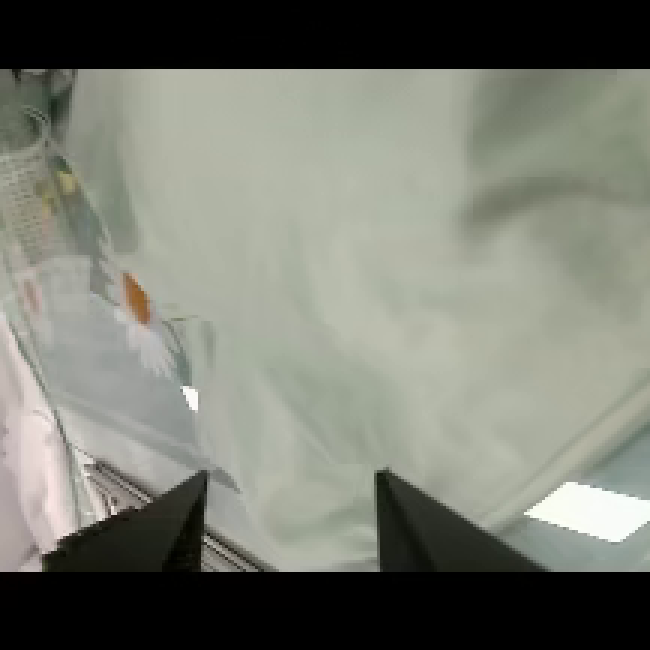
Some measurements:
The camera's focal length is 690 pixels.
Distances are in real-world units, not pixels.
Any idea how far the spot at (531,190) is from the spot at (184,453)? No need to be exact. 0.37 meters
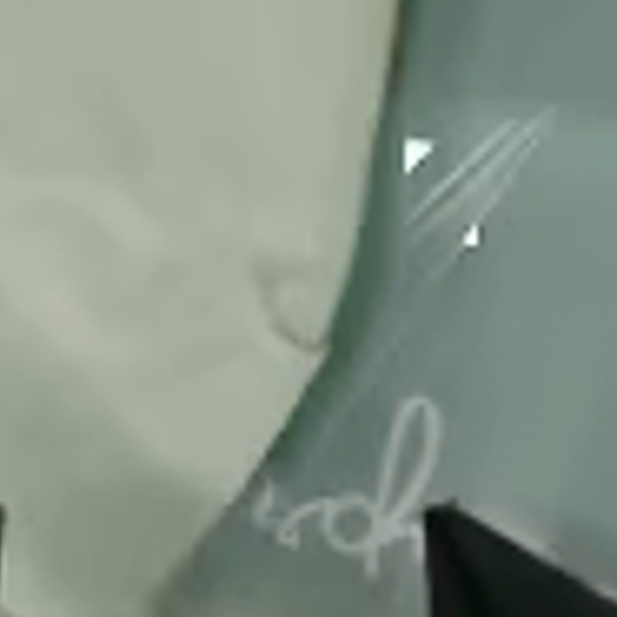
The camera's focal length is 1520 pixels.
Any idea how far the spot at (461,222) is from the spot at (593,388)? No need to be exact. 0.03 meters
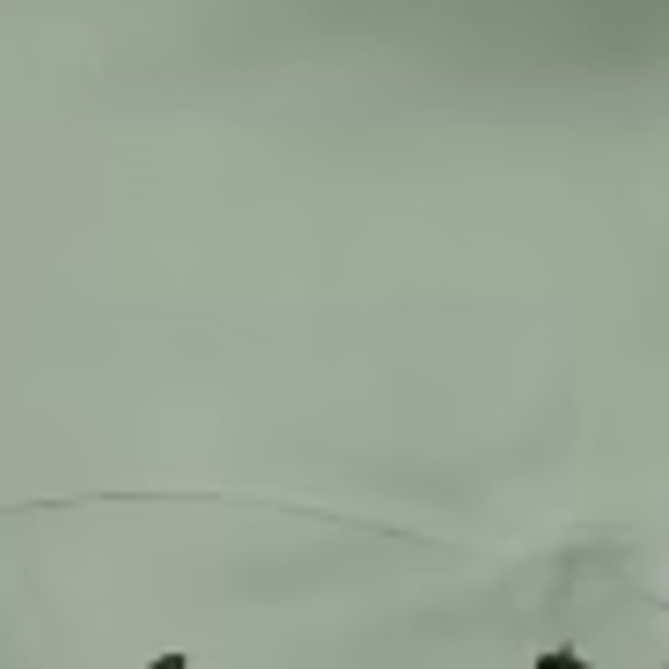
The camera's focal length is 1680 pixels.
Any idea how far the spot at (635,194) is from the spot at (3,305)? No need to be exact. 0.12 meters
